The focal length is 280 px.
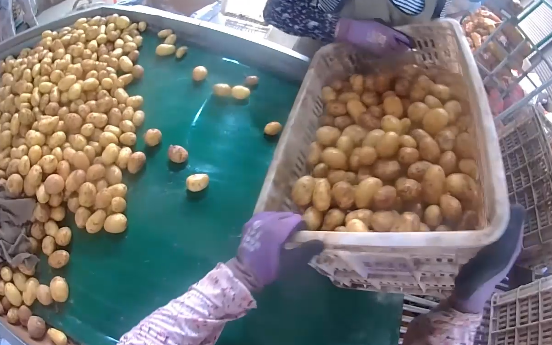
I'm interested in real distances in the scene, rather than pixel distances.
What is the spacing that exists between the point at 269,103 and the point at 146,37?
0.505 m

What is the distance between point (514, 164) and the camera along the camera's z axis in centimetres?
71.1

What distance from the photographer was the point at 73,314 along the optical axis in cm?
40.1

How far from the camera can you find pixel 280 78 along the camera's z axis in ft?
2.583

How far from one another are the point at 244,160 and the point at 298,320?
0.395 metres

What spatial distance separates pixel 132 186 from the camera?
58.2 centimetres

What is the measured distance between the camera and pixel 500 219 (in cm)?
22.2

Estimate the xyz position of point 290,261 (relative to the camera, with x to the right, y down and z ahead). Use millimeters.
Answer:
(27, 178, 540)

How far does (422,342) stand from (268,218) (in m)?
0.269

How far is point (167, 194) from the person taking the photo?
1.958ft

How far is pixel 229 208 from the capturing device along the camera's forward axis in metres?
0.624

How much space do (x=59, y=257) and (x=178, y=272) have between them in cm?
27.0

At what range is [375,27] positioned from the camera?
59.3cm

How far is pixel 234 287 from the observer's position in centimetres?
33.7

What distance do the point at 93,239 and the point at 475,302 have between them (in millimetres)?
669

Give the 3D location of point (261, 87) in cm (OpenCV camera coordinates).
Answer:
(-4.4, -24.6, 78.2)

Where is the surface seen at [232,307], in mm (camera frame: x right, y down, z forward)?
(-61, 174, 336)

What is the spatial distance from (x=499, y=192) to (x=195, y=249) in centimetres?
53.9
